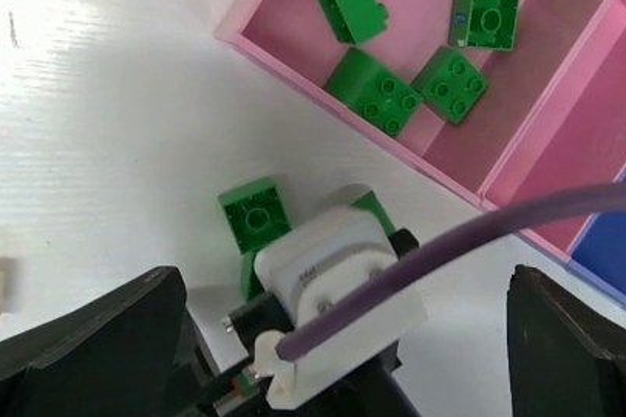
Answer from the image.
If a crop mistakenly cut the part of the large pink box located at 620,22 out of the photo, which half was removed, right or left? right
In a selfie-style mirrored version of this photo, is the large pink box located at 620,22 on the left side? yes
